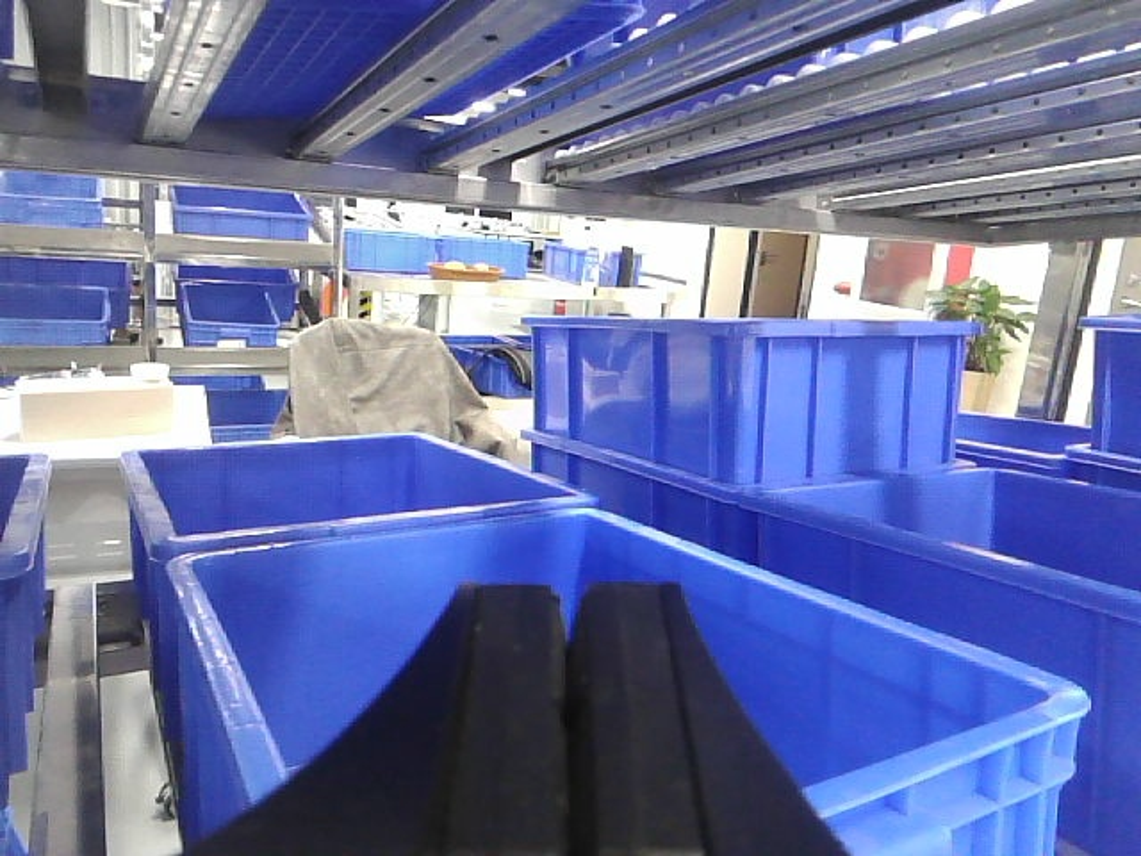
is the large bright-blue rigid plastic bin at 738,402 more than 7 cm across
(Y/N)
Y

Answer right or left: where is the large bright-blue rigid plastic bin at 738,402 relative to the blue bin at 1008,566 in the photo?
left

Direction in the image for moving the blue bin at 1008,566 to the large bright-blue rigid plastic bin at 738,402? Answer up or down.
up

